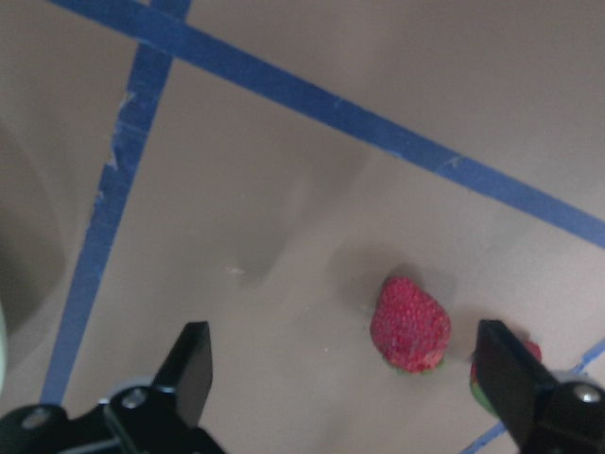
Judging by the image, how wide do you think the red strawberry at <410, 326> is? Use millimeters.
approx. 30 mm

